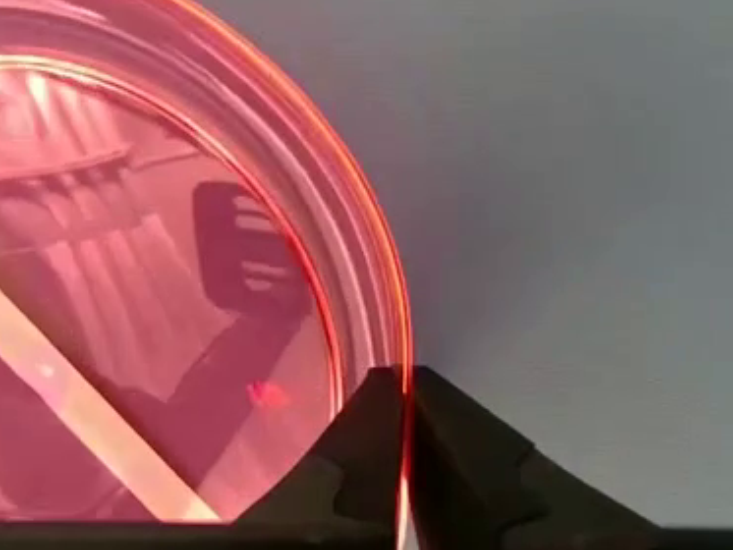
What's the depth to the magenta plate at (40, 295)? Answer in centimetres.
13.0 cm.

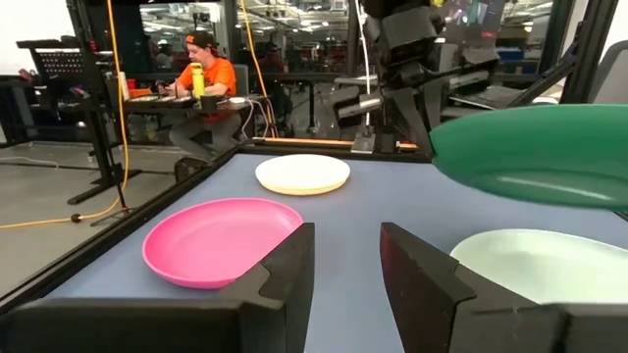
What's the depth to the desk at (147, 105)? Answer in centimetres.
198.9 cm.

